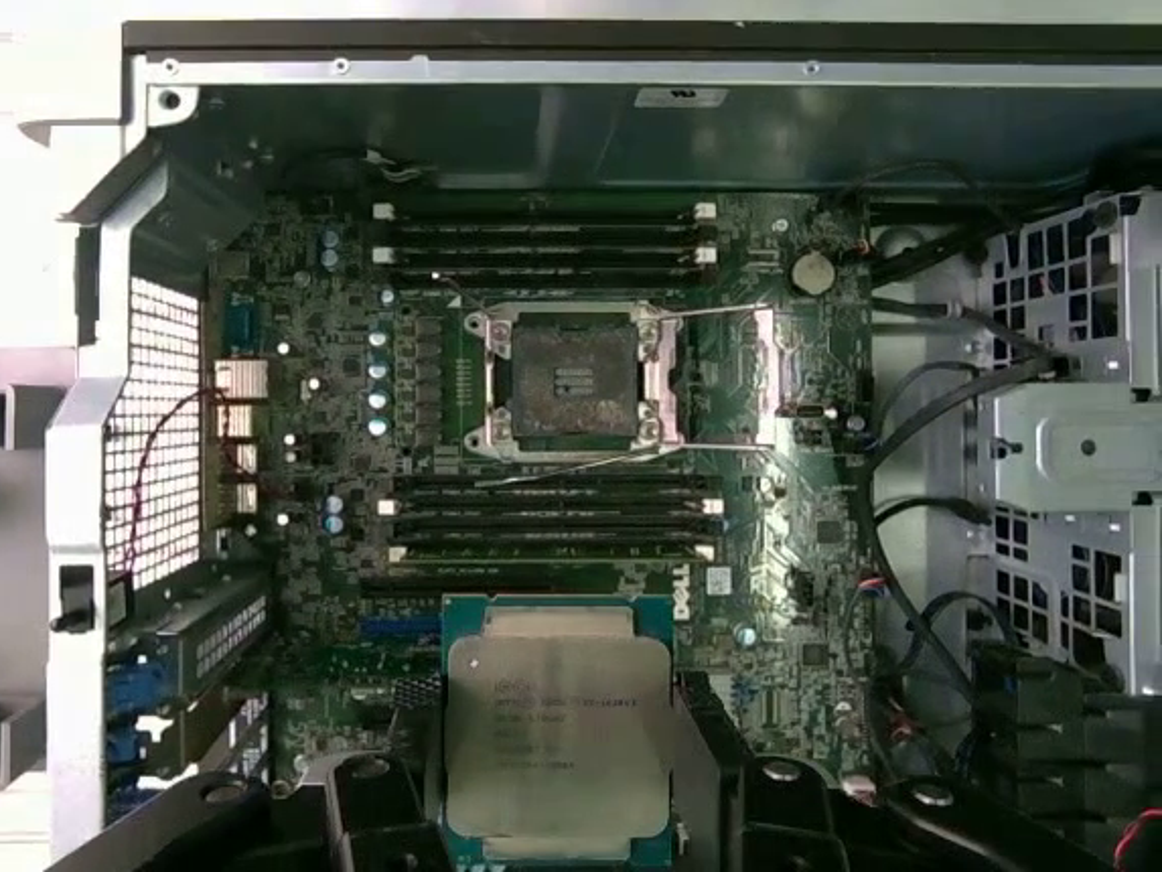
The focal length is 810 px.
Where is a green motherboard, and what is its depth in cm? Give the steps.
Position in the image: (457, 434)
Edges: (221, 485), (839, 481)
Span in the image = √((839 - 221)² + (485 - 481)²) = 618 px
Real span ≈ 28.8 cm
Distance from the camera = focal length · real span / span in the image = 810 · 28.8 / 618 = 37.7 cm
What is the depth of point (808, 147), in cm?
31.3
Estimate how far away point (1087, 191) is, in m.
0.35
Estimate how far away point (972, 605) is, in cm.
39.7
